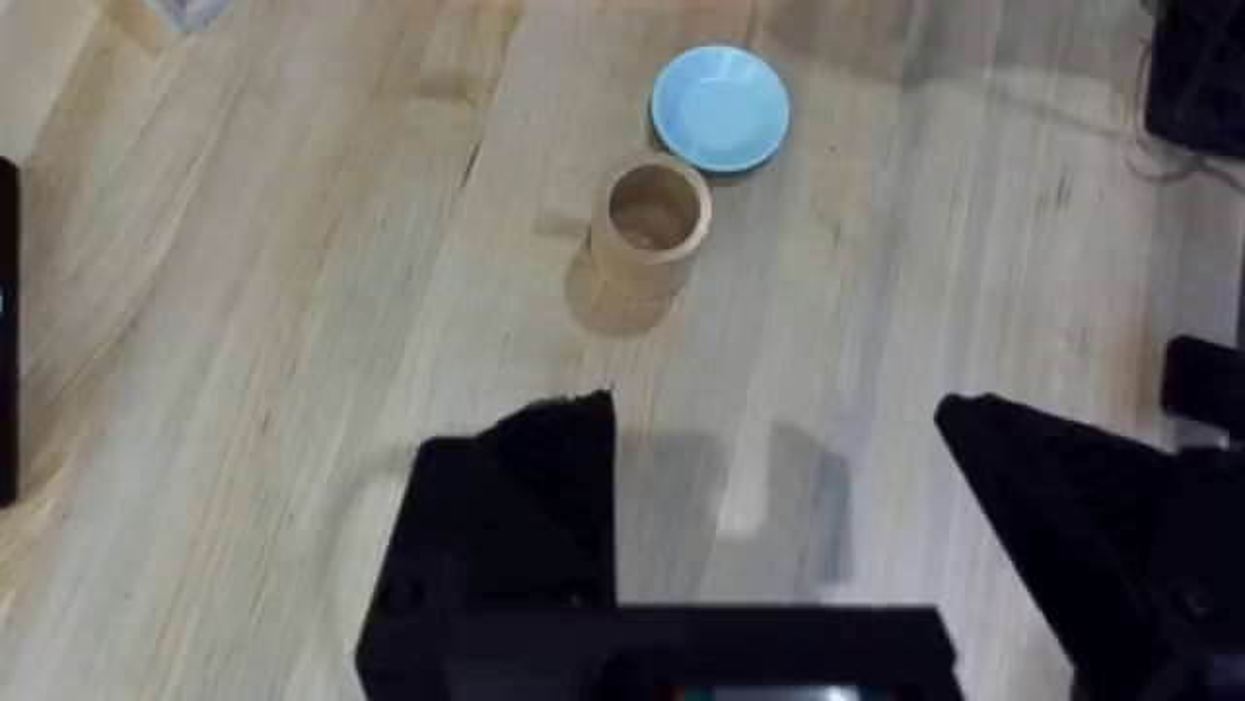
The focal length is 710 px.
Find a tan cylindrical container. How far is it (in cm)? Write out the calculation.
Position in the image: (654, 207)
Edge pixels: (622, 290), (674, 158)
Apparent size = √((674 − 622)² + (290 − 158)²) = 142 px
Physical size ≈ 7.1 cm
Depth = focal length × physical size / apparent size = 710 × 7.1 / 142 = 35.5 cm
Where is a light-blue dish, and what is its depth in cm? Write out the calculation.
Position in the image: (720, 106)
Edge pixels: (652, 109), (788, 109)
Apparent size = 788 − 652 = 136 px
Physical size ≈ 7.8 cm
Depth = focal length × physical size / apparent size = 710 × 7.8 / 136 = 40.7 cm
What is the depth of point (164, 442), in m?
0.356
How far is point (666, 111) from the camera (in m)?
0.404
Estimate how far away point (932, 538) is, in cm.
37.1
